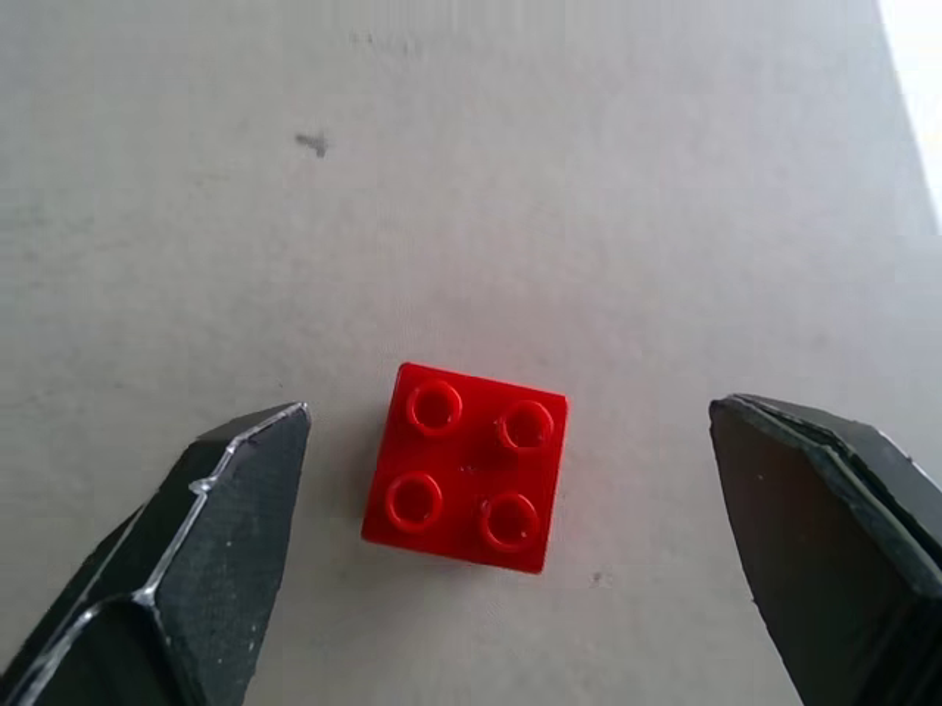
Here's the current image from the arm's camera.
1. How wide is the cube @ (473,465), so I know how far to open the claw? No need to be exact.
3cm.
2. Checking: how far is the cube @ (473,465) from my camera right now? No need to be exact.
10cm.
